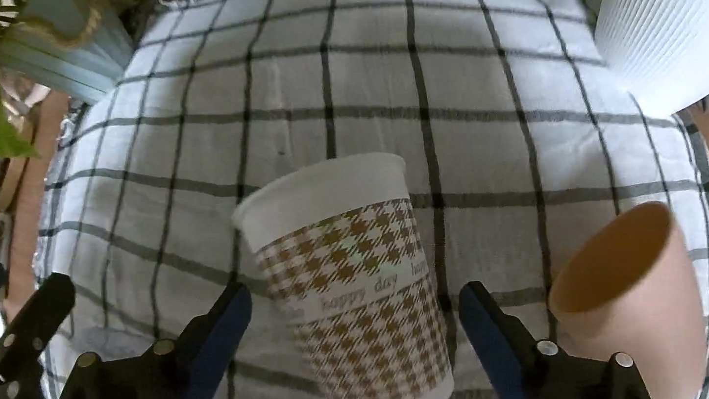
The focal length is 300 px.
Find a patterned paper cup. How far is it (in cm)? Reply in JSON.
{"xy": [330, 233], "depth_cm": 8.8}
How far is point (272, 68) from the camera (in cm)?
19.5
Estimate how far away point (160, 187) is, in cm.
18.2
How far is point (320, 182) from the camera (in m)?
0.090
